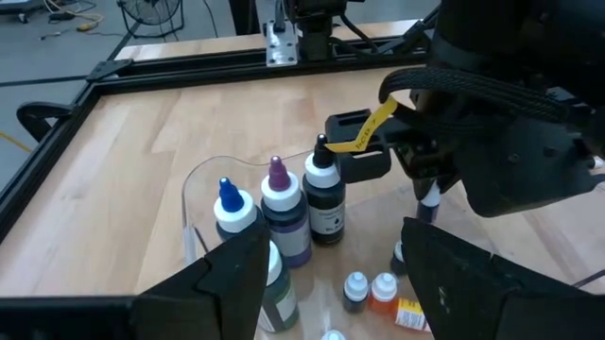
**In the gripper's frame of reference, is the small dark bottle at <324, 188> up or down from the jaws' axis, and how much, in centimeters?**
The TCP, moving up or down in the tool frame to center on the small dark bottle at <324, 188>, needs to go 4 centimetres down.

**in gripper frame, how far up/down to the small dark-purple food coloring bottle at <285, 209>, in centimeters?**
The gripper's vertical error to the small dark-purple food coloring bottle at <285, 209>, expressed in its own frame, is 4 centimetres down.

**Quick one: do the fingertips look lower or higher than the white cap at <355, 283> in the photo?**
The fingertips are higher in the photo.

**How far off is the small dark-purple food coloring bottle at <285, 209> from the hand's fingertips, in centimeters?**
The small dark-purple food coloring bottle at <285, 209> is 11 centimetres away.

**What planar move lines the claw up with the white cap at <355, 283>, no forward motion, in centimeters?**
Move 3 centimetres to the right and 10 centimetres down to align with the white cap at <355, 283>.

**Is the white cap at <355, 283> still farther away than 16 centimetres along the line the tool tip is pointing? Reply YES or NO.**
NO.

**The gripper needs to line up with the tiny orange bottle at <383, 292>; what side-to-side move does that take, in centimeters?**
Roughly 5 centimetres to the right.

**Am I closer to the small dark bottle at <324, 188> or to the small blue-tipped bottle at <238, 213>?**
The small blue-tipped bottle — that one's closer.

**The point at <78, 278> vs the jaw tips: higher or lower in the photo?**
The point at <78, 278> is lower in the photo.

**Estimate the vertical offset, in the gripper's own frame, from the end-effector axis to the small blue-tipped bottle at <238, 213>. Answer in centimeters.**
In the gripper's own frame, the vertical correction needed to align with the small blue-tipped bottle at <238, 213> is 4 centimetres down.

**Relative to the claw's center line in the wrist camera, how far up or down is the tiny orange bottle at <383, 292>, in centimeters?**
Move 11 centimetres down.

